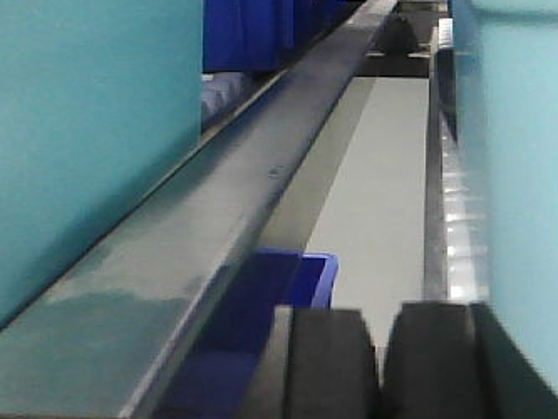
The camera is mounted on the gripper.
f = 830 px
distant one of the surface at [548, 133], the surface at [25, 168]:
The surface at [25, 168].
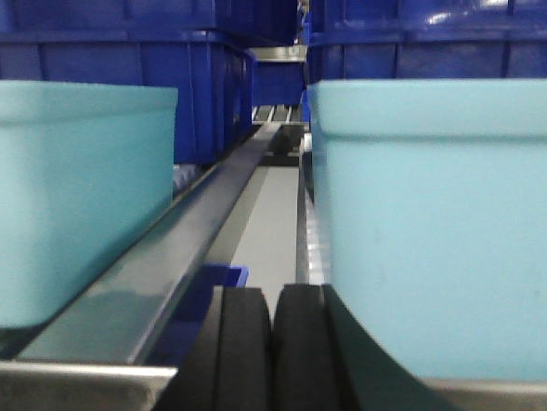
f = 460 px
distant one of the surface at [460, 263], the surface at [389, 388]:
The surface at [460, 263].
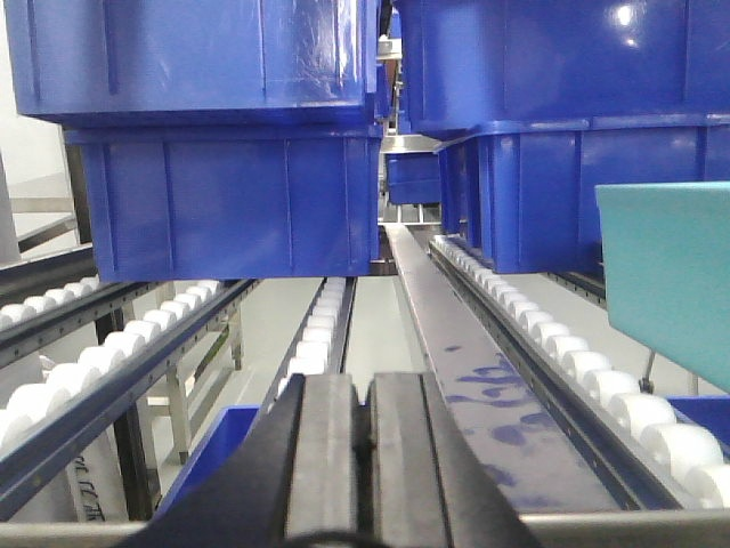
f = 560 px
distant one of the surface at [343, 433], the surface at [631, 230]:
The surface at [631, 230].
